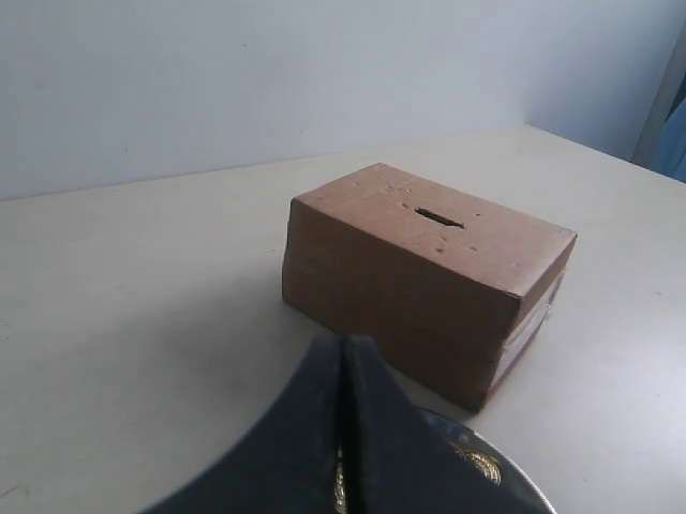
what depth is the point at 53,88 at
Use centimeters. The point at 53,88 sits about 55.6 cm away.
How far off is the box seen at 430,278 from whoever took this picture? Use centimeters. 36.2 cm, roughly.
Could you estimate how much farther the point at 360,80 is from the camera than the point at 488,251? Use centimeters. It's 41.9 cm farther away.
